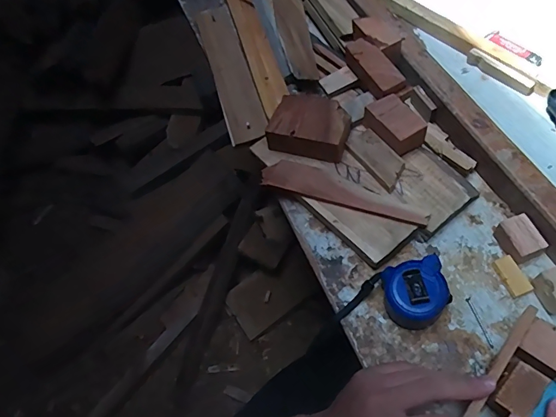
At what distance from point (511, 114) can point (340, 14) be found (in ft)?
0.891

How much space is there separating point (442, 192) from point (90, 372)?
1.091 metres

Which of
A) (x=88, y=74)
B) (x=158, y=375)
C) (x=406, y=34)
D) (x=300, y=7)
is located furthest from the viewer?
(x=88, y=74)

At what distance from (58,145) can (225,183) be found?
0.637m

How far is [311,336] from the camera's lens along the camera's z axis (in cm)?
114.5

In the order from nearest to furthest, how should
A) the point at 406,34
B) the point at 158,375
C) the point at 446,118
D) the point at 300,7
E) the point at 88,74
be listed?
the point at 446,118 → the point at 406,34 → the point at 300,7 → the point at 158,375 → the point at 88,74

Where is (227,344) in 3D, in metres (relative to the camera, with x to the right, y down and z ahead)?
(-0.126, 0.358, 1.177)

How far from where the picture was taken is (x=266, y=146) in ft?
1.769

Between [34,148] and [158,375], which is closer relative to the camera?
[158,375]

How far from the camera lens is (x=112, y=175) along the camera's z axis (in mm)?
1482

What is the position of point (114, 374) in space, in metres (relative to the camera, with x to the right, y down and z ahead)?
(-0.409, 0.426, 1.192)

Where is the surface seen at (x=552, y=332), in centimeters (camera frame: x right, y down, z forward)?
(24.7, 11.2, 35.7)

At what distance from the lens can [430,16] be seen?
0.614 meters

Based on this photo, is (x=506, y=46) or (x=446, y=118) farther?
(x=506, y=46)

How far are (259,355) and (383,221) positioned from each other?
0.815m

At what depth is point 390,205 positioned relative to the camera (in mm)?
461

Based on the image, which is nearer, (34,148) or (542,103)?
(542,103)

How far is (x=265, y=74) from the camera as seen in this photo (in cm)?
59.0

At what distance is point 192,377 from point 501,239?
94.9 centimetres

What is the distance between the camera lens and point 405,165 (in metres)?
0.485

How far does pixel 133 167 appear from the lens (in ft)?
4.714

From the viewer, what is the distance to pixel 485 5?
64.3 cm

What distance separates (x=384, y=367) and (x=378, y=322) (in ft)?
0.164
